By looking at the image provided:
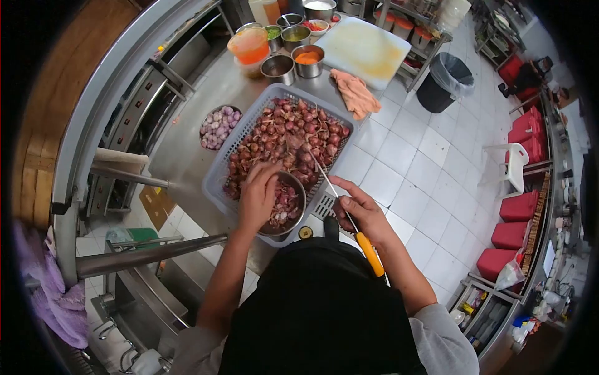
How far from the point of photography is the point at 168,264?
1049 millimetres

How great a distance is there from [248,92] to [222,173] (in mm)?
353

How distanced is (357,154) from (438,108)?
90.6cm

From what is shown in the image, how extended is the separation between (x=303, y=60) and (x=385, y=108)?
43.10 inches

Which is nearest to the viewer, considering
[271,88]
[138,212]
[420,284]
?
[420,284]

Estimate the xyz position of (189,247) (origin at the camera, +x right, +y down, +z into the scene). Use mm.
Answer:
(-287, 126, 411)

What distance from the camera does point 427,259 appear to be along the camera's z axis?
1267 mm

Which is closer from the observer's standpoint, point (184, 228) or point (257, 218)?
point (257, 218)

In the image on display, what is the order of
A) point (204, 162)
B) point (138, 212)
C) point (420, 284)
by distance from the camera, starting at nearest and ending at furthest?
point (420, 284) → point (204, 162) → point (138, 212)

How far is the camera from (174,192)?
64.5 cm

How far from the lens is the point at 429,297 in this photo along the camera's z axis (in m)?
0.325

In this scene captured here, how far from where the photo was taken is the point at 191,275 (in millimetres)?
1252

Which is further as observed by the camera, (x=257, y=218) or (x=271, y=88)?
(x=271, y=88)

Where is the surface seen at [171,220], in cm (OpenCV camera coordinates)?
(-121.2, 20.6, 144.0)

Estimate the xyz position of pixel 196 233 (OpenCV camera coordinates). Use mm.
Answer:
(-964, 318, 1502)

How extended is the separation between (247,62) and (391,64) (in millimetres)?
555

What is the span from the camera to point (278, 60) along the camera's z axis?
54.3cm

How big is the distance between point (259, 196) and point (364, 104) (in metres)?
0.472

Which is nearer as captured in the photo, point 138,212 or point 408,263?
point 408,263

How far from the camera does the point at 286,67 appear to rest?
565 millimetres

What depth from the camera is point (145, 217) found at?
1.443 m

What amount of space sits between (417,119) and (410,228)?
36.74 inches

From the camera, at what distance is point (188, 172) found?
63.1 cm
